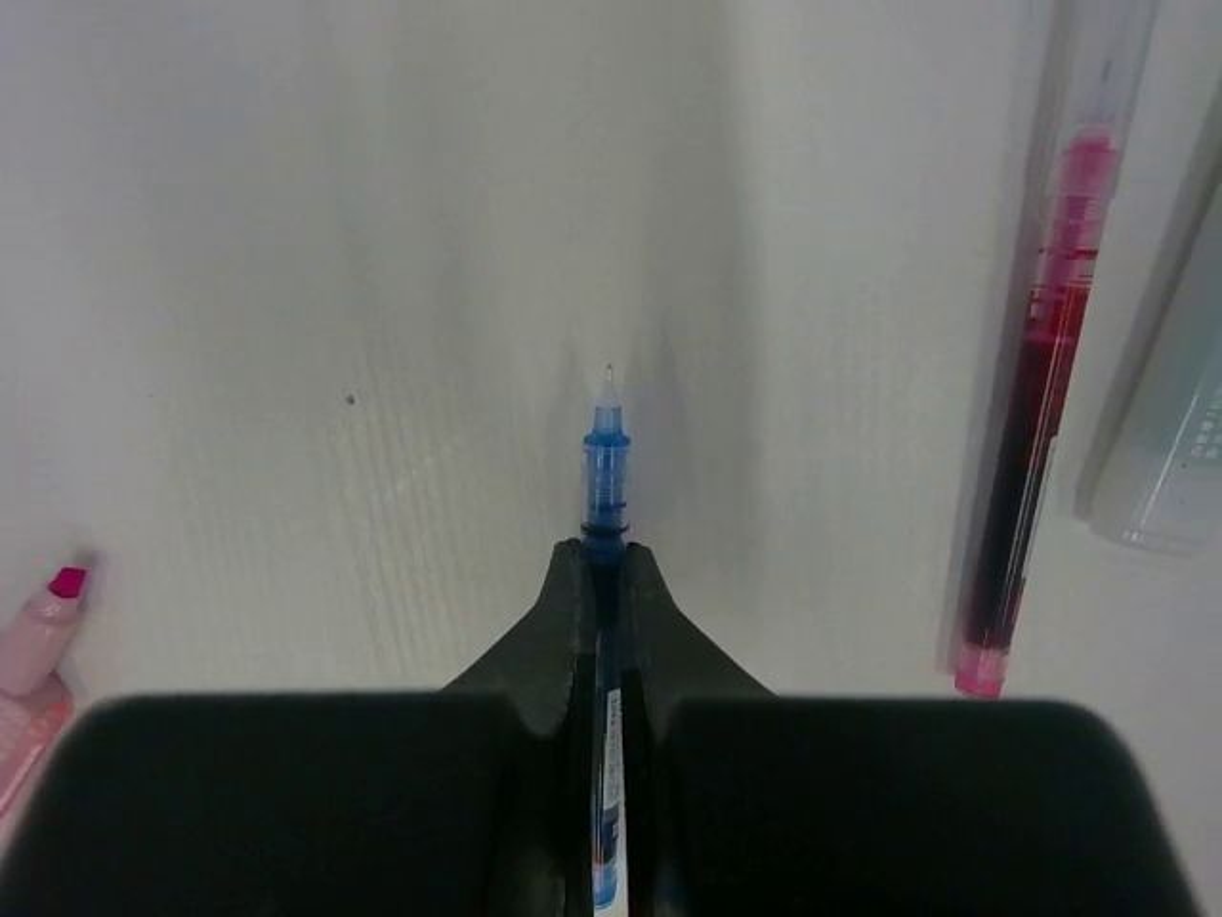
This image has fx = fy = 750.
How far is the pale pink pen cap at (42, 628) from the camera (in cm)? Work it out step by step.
Real size: about 1.2 cm
Opposite edges: (18, 612), (66, 645)
Size in the image = sqrt((66 - 18)^2 + (645 - 612)^2) = 58 px
Depth = focal length * real size / size in the image = 750 * 1.2 / 58 = 15.5 cm
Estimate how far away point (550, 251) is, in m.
0.144
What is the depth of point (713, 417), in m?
0.151
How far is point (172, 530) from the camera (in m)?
0.160
